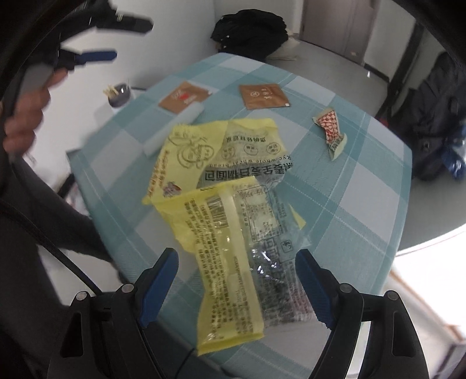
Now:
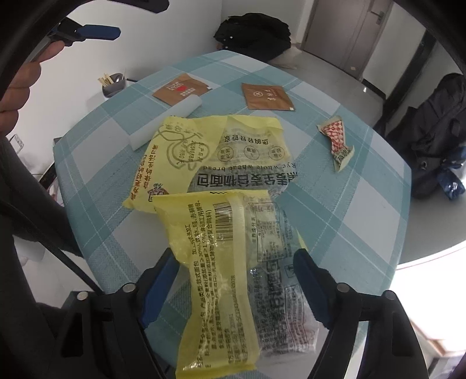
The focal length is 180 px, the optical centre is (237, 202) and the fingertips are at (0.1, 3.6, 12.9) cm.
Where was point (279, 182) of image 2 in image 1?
[277, 171]
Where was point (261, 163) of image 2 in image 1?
[260, 157]
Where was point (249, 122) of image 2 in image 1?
[247, 124]
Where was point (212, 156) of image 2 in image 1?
[217, 155]
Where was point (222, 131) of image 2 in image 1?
[224, 134]
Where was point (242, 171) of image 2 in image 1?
[244, 165]
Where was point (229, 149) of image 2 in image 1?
[231, 148]
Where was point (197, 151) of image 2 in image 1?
[203, 152]
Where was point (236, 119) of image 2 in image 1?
[236, 123]
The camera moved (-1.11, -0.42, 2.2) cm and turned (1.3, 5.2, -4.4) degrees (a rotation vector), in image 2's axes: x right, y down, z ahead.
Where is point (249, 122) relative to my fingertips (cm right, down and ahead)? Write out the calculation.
In image 1: (247, 124)
Lens distortion: too large to triangulate
Estimated depth ≈ 15.6 cm
Right of the camera ≈ 1.1 cm
Down from the camera ≈ -7.5 cm
Offset = (right, down, depth) - fingertips = (1.1, -7.5, 15.6) - (0.1, 3.6, 12.9) = (1.0, -11.1, 2.7) cm
If I closed now, would that point be between the fingertips? no
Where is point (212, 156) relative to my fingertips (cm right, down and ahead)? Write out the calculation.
In image 1: (217, 155)
Lens distortion: small
With the camera's turn undone = (217, 155) rotated by (-1.3, -5.2, 4.4) degrees = (204, 157)
Shift in x = 204 - 212 = -8 px, too small to triangulate
Estimated depth ≈ 13.9 cm
Right of the camera ≈ -2.0 cm
Down from the camera ≈ -3.7 cm
Offset = (right, down, depth) - fingertips = (-2.0, -3.7, 13.9) - (0.1, 3.6, 12.9) = (-2.1, -7.3, 1.0) cm
If I closed now, would that point be between the fingertips? no
